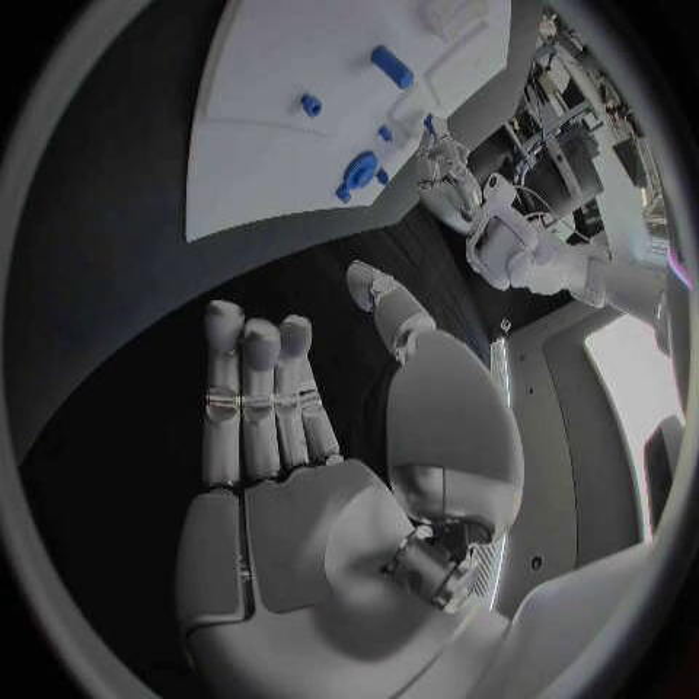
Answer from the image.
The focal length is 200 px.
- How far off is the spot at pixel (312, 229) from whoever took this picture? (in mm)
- 348 millimetres or so.
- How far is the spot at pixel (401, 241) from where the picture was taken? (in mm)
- 1509 millimetres or so.
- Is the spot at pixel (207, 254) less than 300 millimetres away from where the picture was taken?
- Yes
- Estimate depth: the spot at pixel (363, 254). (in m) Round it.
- Its depth is about 1.13 metres.
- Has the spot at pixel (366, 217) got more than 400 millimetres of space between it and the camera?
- Yes
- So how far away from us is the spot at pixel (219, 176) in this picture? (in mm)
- Its depth is about 125 millimetres.
